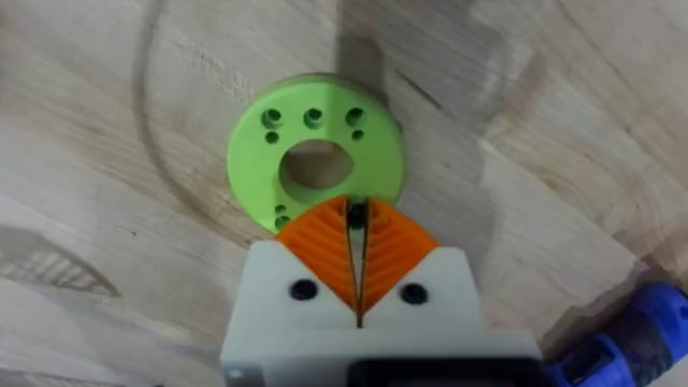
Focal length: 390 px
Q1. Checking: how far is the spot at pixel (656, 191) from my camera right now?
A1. 22.3 centimetres.

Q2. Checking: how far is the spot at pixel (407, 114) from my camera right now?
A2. 19.8 centimetres.

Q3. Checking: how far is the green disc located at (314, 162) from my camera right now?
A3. 20.9 centimetres.

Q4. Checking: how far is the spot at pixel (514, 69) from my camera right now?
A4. 18.8 centimetres.

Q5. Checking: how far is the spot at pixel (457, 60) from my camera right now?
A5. 18.6 centimetres.

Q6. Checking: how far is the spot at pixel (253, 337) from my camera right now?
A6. 12.3 centimetres.

